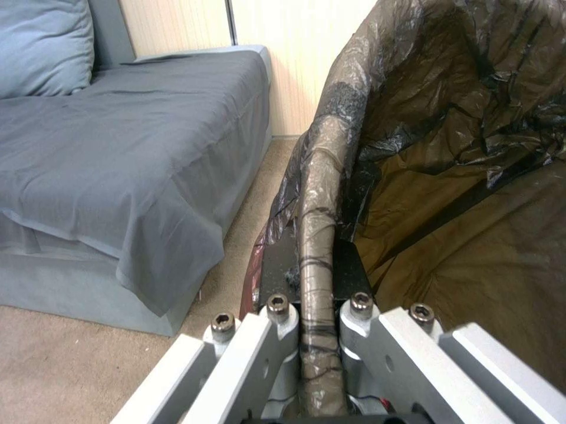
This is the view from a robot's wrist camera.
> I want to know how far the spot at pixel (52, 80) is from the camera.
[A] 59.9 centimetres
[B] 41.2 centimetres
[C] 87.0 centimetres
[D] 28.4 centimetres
C
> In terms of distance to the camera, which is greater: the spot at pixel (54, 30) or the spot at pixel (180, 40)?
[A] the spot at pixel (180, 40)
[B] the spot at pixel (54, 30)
A
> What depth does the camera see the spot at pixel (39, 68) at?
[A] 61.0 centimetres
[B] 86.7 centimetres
B
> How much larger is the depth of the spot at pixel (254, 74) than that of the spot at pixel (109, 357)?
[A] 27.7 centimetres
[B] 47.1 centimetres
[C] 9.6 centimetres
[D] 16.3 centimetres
A
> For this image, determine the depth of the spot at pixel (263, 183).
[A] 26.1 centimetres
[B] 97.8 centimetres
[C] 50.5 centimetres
B
